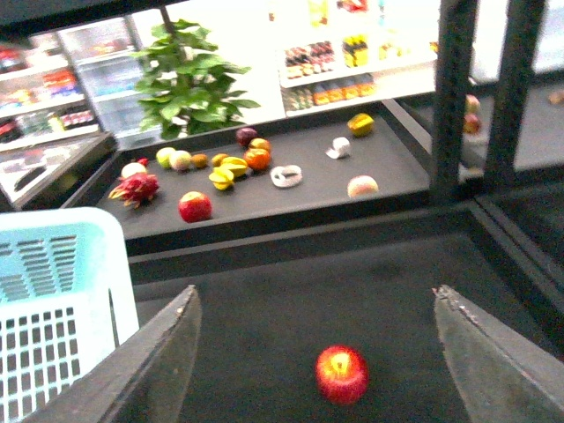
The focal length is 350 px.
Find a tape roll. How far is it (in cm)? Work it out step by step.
Location: (285, 177)
Endpoints: (270, 178), (302, 174)
Size in pixels = sqrt((302 - 270)^2 + (178 - 174)^2) = 32 px
Physical size ≈ 10.3 cm
Depth = focal length * physical size / size in pixels = 350 * 10.3 / 32 = 112.7 cm
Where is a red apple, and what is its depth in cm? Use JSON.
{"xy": [342, 372], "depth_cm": 50.6}
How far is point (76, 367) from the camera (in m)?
0.463
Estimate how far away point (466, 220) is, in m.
0.767
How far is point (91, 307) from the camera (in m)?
0.477
